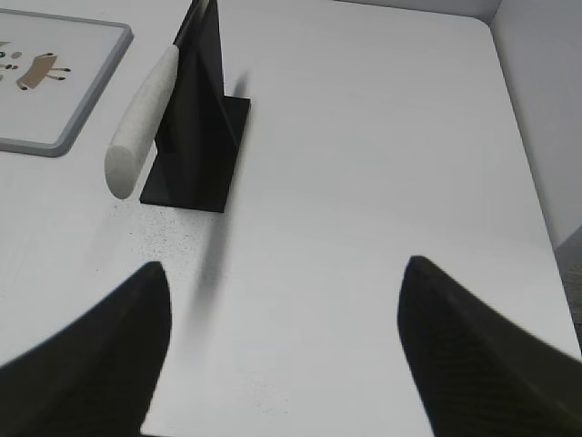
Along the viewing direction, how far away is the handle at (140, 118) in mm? 274 millimeters
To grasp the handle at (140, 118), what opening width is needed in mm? 22 millimeters
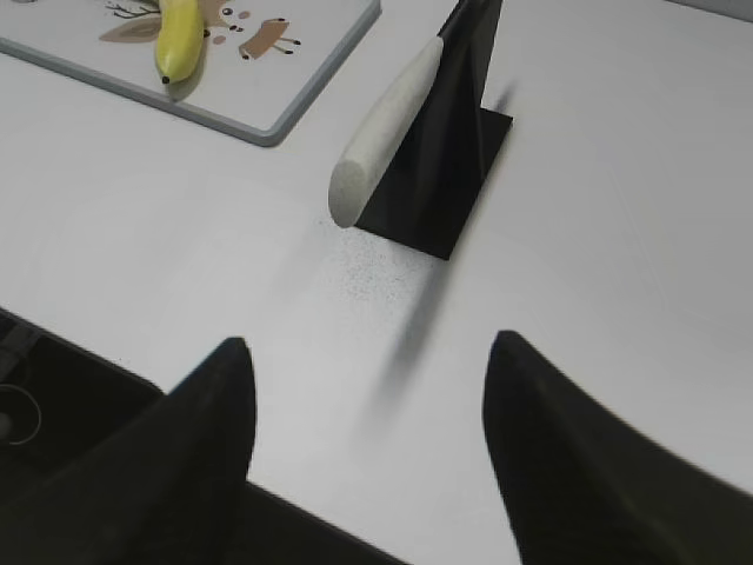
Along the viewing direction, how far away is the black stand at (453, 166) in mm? 428 millimeters
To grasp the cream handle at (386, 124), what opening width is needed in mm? 22 millimeters
